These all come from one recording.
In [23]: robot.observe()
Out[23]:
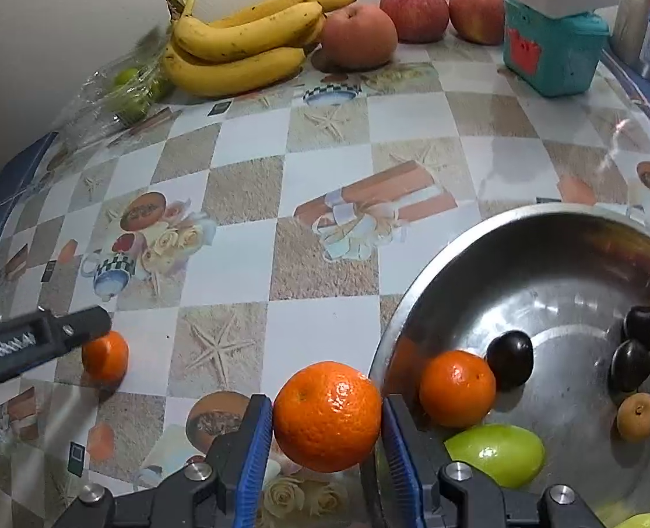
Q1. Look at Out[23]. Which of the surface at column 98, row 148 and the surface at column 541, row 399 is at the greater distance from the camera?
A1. The surface at column 98, row 148.

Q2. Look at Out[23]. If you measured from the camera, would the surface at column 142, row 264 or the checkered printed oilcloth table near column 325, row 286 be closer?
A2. The checkered printed oilcloth table near column 325, row 286.

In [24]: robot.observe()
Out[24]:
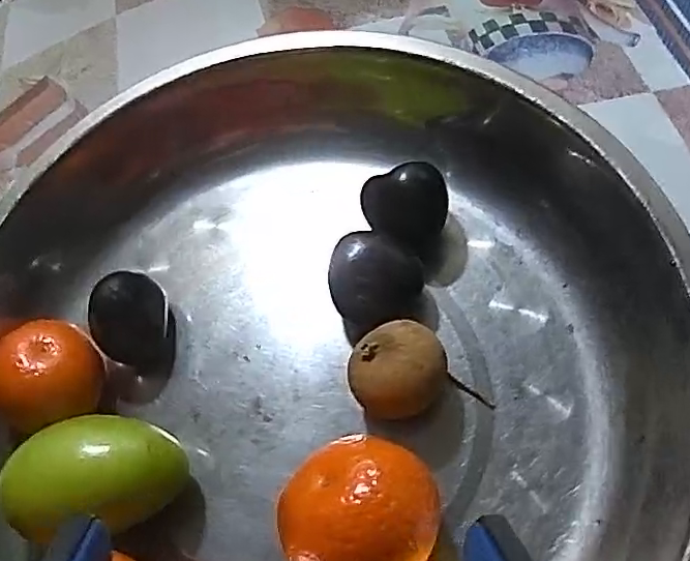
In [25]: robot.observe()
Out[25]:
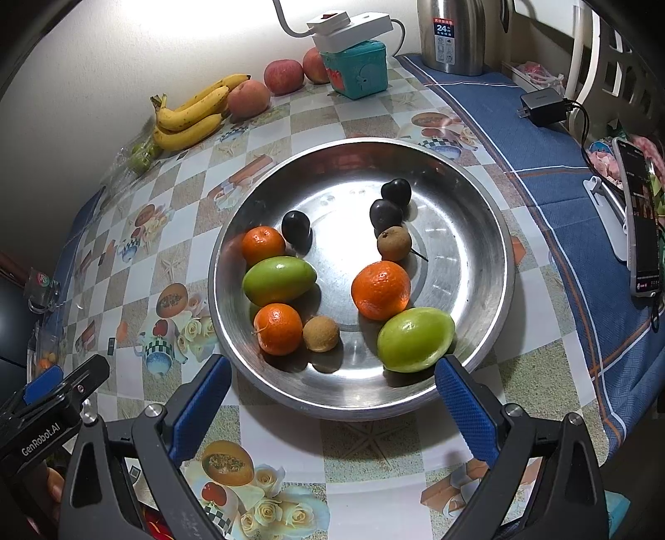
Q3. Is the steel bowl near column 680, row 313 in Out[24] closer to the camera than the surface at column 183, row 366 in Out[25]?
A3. Yes.

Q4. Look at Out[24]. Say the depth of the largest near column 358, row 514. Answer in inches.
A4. 5.2 inches.

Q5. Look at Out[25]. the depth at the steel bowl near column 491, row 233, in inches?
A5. 6.2 inches.

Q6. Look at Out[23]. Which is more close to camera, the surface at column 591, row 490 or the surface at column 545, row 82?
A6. The surface at column 591, row 490.

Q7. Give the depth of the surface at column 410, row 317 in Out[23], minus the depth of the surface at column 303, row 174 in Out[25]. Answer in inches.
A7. -2.9 inches.

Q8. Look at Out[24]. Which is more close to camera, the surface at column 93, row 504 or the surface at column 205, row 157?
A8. The surface at column 93, row 504.

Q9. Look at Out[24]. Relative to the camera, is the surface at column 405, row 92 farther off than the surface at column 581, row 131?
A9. Yes.

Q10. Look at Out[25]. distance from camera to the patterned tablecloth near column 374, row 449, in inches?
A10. 5.7 inches.

